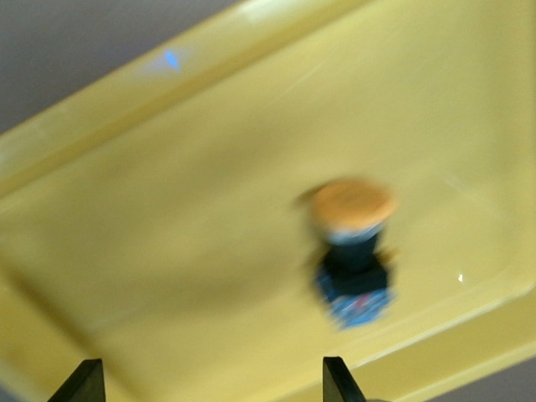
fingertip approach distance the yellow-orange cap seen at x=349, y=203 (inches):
1.0
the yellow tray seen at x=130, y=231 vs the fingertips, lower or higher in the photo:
higher
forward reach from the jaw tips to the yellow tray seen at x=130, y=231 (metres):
0.034
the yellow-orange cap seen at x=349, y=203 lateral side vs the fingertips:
right
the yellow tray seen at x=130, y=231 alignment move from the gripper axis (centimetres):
left 4.4, up 5.5
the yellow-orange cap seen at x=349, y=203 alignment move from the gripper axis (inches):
right 2.6, up 2.7
